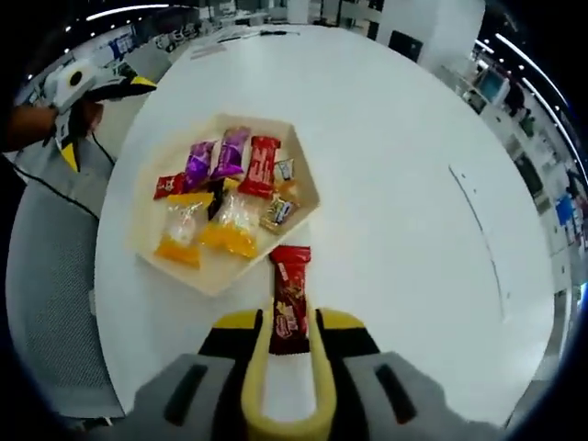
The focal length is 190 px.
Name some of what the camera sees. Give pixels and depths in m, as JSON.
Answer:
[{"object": "hexagonal cream tray", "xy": [223, 273], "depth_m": 0.160}]

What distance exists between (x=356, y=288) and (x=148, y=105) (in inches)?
22.57

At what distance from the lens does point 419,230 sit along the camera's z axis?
0.624ft

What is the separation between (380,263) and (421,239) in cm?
6.6

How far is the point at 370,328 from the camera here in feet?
0.491

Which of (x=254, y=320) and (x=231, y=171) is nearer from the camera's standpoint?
(x=254, y=320)

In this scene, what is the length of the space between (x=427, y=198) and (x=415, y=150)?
0.097m

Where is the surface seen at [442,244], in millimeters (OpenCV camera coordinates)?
(187, 24, 183)

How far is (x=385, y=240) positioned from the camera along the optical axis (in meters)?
0.185

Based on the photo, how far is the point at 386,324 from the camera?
5.90 inches

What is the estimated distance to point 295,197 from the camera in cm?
19.0

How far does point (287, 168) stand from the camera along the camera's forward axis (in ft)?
0.640

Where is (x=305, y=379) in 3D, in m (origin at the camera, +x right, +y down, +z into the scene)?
(0.014, 0.137, 0.130)

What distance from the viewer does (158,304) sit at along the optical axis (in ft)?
0.500

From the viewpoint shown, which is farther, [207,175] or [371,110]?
[371,110]

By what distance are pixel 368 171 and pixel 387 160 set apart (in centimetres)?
4.3

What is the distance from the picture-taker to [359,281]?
16.8 cm
